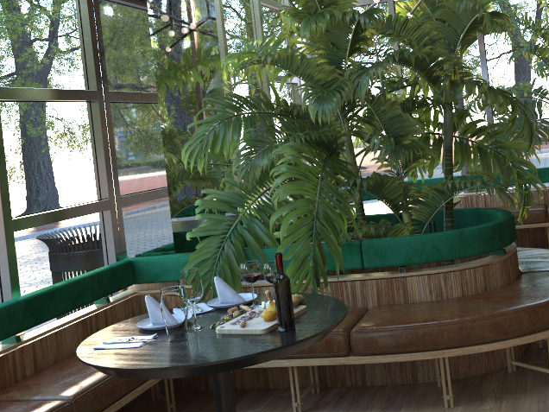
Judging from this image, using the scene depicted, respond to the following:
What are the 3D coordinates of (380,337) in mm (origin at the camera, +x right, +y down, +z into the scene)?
(546, 671, 3985)

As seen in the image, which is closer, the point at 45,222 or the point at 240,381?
the point at 45,222

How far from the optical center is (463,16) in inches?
180

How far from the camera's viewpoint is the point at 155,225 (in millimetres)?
5046

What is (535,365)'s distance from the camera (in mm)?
4252

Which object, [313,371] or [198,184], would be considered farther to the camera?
[198,184]

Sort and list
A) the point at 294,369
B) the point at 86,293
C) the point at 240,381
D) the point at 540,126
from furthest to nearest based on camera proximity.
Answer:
the point at 540,126, the point at 240,381, the point at 86,293, the point at 294,369

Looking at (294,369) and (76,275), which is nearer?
(294,369)

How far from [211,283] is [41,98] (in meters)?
1.44

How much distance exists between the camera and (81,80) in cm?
496

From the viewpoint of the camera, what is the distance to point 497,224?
14.7 feet

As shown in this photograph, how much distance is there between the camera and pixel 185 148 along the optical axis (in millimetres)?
4881

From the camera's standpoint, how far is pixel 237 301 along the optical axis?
365 centimetres

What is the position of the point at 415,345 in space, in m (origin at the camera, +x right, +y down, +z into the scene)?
(0.72, 0.71, 3.95)

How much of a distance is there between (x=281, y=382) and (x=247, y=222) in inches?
38.3

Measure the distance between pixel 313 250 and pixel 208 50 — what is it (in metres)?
2.10

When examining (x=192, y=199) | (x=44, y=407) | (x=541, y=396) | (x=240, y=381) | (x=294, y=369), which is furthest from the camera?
(x=192, y=199)

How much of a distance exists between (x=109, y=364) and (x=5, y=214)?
5.15 ft

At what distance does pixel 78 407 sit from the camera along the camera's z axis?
3.62m

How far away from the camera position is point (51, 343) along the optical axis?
167 inches

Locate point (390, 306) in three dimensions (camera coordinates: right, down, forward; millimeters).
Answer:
(662, 567, 4387)

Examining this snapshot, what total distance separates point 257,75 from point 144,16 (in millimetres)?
1087

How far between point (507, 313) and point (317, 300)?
111cm
